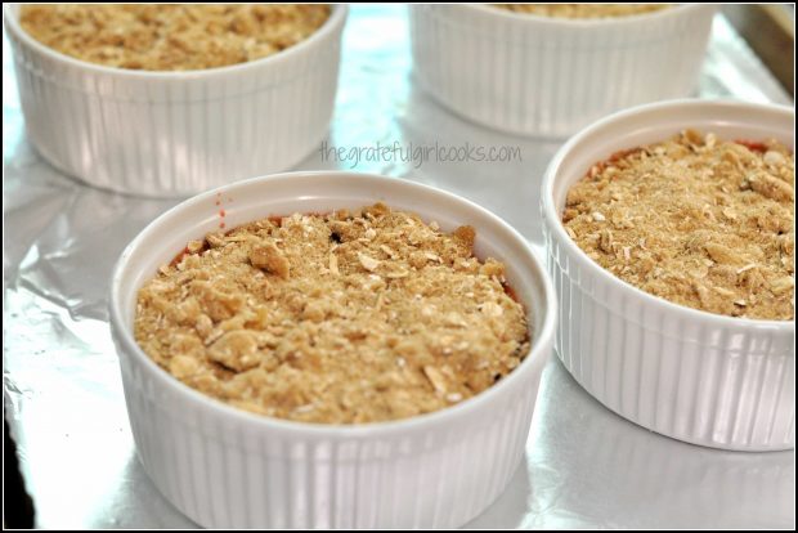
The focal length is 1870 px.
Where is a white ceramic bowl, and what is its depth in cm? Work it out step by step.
Position in the image: (308, 455)
Opposite edges: (122, 374), (532, 404)
Size in the image = sqrt((532 - 122)^2 + (404 - 374)^2) = 411 px
Physical size ≈ 9.5 cm
Distance = focal length * physical size / size in the image = 1870 * 9.5 / 411 = 43.2 cm
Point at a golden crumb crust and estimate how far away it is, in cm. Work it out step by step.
Position in the image: (335, 316)
Opposite edges: (138, 316), (524, 319)
Size in the image = sqrt((524 - 138)^2 + (319 - 316)^2) = 386 px
Physical size ≈ 9.4 cm
Distance = focal length * physical size / size in the image = 1870 * 9.4 / 386 = 45.5 cm
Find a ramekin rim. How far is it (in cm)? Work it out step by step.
Position in the image: (336, 429)
Opposite edges: (112, 321), (548, 340)
Size in the image = sqrt((548 - 112)^2 + (340 - 321)^2) = 436 px
Physical size ≈ 9.8 cm
Distance = focal length * physical size / size in the image = 1870 * 9.8 / 436 = 42.0 cm
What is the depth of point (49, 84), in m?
0.565
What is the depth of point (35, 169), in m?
0.596
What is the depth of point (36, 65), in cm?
56.6
